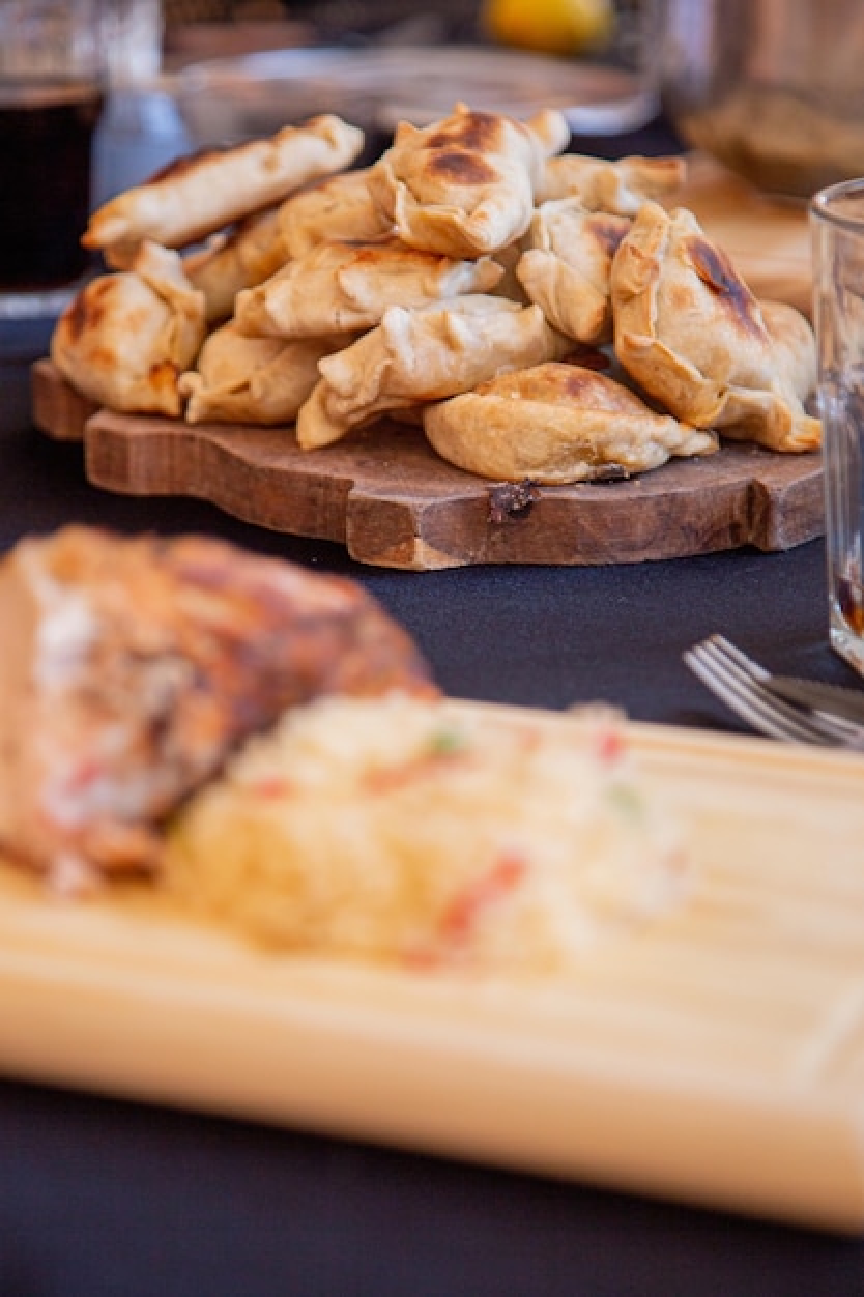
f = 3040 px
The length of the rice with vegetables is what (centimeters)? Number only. 13.4
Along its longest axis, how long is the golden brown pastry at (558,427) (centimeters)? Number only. 11.0
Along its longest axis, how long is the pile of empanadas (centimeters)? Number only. 28.4
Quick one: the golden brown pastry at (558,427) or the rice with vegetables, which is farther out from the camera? golden brown pastry
